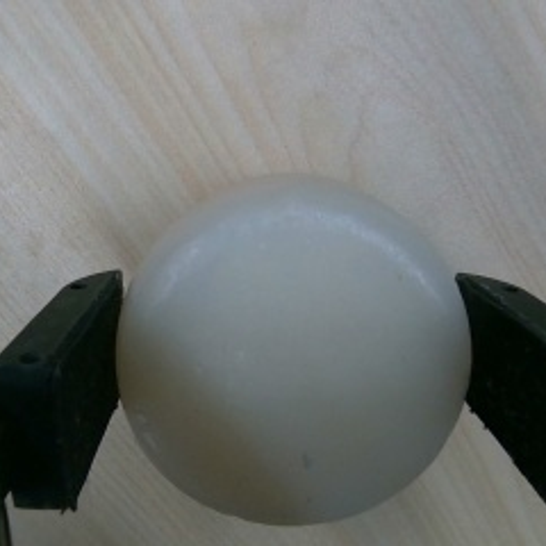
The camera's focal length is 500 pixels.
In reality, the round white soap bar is 58mm wide.
